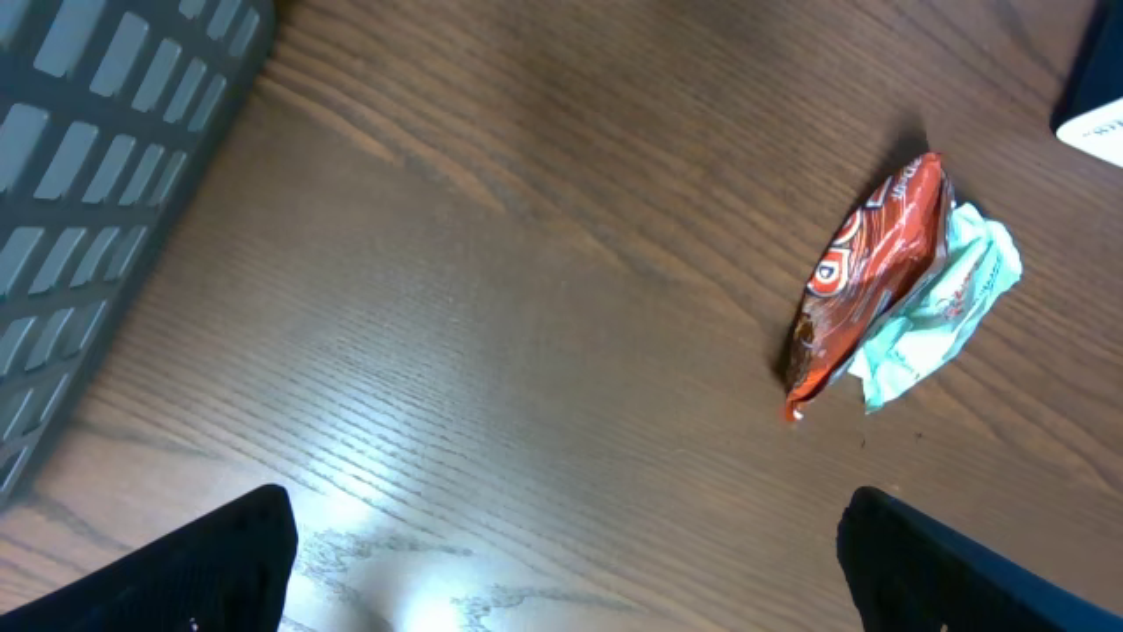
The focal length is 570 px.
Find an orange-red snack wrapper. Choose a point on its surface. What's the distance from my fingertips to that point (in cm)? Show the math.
Where the fingertips would meet: pixel (560, 519), depth ≈ 9.5 cm
Orange-red snack wrapper: pixel (886, 251), depth ≈ 31.1 cm
Forward = object depth - fingertip depth = 31.1 - 9.5 = 21.6 cm
Right of the fingertips ≈ 17.7 cm
Down from the fingertips ≈ -7.0 cm
Distance = sqrt(forward^2 + right^2 + down^2) = sqrt(21.6^2 + 17.7^2 + (-7.0)^2) = 28.8 cm
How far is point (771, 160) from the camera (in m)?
0.326
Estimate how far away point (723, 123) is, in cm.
32.1
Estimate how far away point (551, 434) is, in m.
0.325
